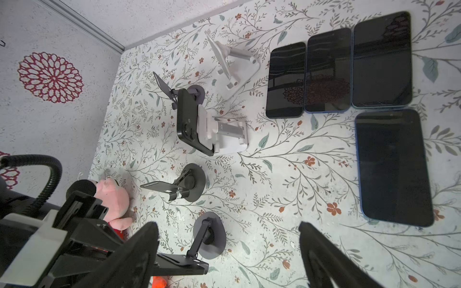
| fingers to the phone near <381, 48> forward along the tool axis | 8.9 inches |
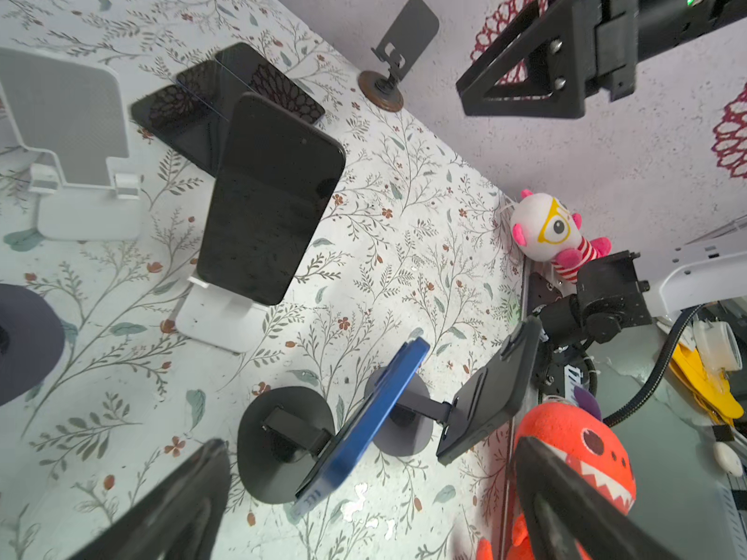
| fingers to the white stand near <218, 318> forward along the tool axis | 6.8 inches |
